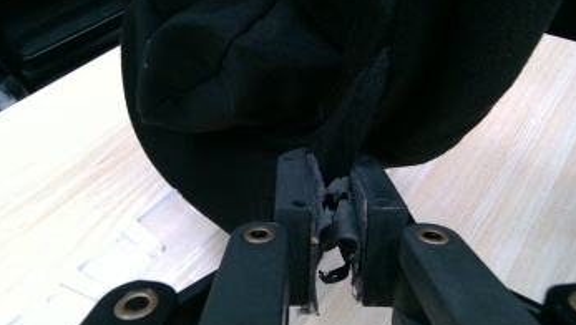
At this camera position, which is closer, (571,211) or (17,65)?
(571,211)

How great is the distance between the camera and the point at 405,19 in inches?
3.88

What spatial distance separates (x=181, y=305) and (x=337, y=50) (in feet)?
0.34

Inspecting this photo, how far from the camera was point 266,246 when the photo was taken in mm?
71

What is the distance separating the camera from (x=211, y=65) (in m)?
0.15

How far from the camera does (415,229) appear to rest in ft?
0.25

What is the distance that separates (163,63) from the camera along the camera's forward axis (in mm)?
155

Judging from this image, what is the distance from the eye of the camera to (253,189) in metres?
0.18

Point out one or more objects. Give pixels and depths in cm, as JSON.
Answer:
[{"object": "black fabric bag", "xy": [334, 55], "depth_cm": 13.3}]

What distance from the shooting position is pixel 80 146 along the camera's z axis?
14.12 inches

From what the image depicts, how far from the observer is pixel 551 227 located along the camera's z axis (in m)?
0.25

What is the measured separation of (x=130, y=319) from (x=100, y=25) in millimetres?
1102

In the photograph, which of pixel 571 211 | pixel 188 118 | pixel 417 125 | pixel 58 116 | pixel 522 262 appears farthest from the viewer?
pixel 58 116

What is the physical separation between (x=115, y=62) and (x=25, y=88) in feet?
2.31

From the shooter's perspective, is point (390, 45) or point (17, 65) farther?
point (17, 65)

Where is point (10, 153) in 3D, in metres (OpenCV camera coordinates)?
(-0.277, -0.009, 0.363)

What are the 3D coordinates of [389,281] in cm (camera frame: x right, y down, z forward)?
(2.3, 2.7, 8.1)
